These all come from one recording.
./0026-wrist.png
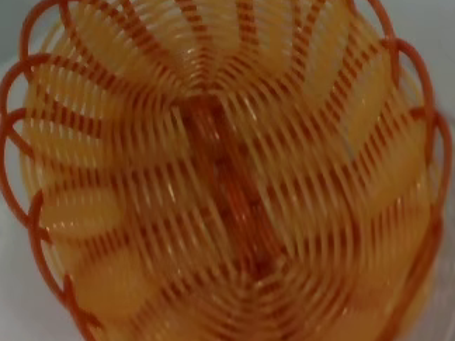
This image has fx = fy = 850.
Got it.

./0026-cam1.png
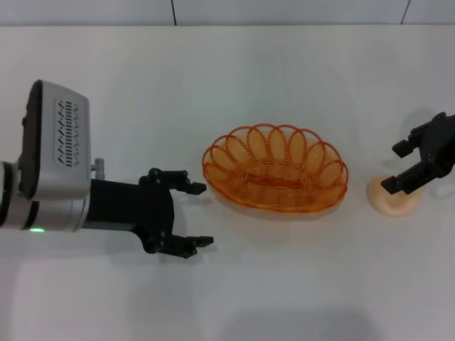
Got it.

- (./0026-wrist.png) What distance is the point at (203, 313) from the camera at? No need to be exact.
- 11 in
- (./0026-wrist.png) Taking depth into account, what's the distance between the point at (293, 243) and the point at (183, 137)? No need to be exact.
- 2 in
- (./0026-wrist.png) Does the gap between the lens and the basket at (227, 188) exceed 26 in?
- No
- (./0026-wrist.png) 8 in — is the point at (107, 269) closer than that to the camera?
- No
